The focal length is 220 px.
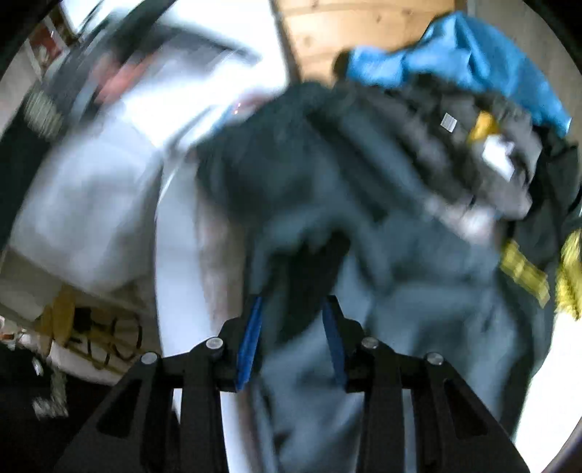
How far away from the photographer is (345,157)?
18.6cm

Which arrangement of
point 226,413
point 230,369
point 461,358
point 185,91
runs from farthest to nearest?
1. point 185,91
2. point 226,413
3. point 461,358
4. point 230,369

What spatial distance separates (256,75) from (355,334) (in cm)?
36.9

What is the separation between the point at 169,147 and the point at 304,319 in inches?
14.88

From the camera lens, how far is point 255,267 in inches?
6.54

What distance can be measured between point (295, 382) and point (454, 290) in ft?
0.44

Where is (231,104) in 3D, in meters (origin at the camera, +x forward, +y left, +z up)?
(0.307, 0.098, 0.225)

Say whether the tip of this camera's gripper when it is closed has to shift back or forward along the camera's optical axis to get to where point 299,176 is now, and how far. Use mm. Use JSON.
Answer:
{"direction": "forward", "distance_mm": 57}

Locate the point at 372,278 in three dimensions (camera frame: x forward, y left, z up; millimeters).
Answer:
(143, -55, -25)

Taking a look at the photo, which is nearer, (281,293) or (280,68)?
(281,293)

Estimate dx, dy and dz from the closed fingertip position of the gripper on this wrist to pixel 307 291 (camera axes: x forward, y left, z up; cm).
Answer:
(1.3, -1.0, 0.5)

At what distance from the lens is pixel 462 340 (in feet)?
0.37

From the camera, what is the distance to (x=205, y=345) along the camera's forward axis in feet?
0.24

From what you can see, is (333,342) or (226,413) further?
(226,413)

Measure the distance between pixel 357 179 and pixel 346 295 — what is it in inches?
3.95

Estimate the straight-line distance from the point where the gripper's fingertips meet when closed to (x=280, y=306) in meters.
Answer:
0.02

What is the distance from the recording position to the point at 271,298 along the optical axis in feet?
0.50

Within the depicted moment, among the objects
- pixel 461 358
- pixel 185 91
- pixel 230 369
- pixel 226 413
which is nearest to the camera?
pixel 230 369

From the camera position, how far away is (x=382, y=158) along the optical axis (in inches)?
6.83

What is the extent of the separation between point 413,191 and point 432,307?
0.10m

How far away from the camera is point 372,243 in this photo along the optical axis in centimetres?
15.0

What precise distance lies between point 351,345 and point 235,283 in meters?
0.15

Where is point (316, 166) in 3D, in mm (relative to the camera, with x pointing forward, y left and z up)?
(188, -23, 66)

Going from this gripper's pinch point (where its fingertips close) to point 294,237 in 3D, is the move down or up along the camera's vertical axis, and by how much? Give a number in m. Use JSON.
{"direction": "up", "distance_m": 0.040}

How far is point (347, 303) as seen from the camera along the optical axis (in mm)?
136

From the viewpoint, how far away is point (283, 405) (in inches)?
5.30
